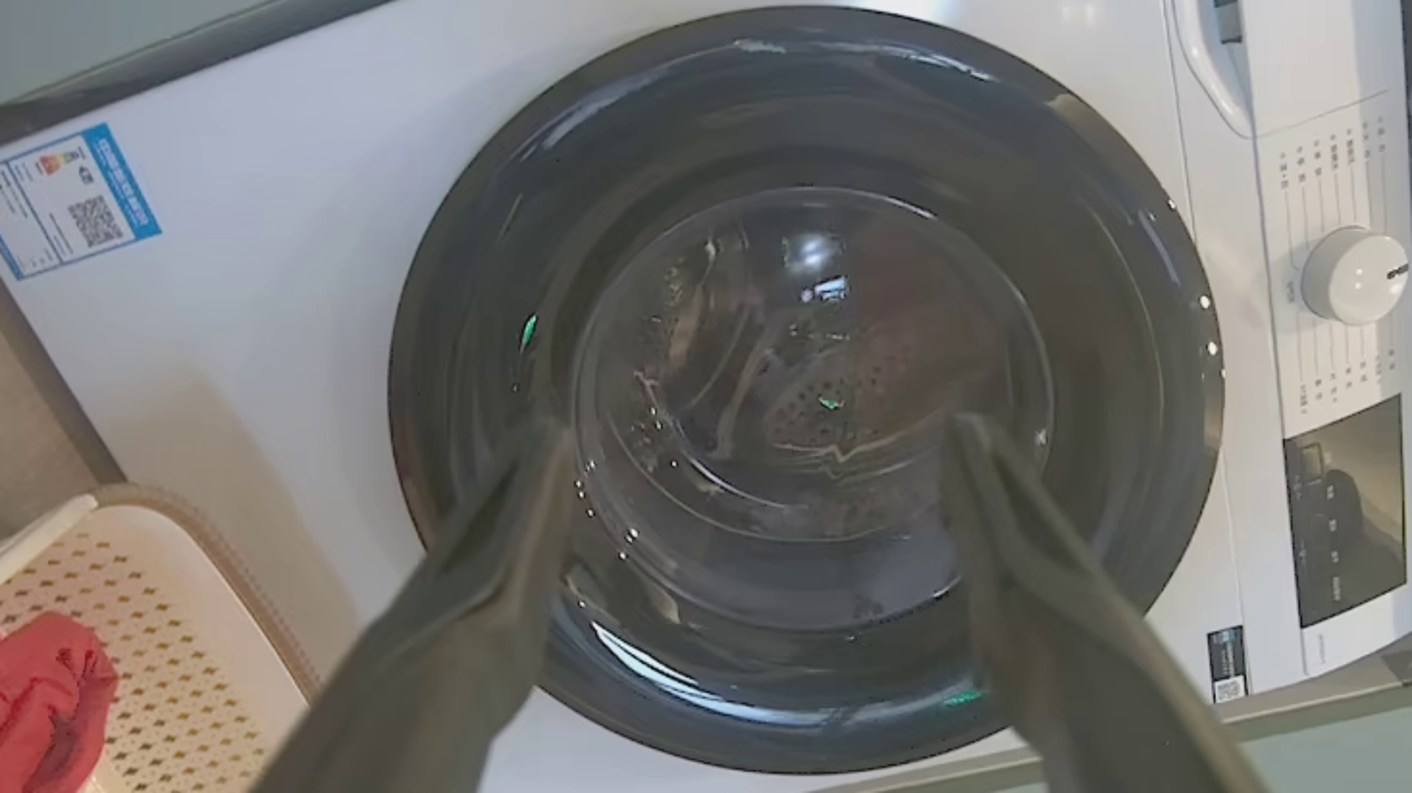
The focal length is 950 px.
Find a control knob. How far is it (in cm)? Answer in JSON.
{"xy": [1353, 276], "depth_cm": 52.4}
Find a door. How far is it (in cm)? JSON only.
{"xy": [808, 382], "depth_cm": 58.2}
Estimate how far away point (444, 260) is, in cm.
51.2
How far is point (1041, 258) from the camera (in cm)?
51.9
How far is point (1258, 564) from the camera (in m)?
0.606
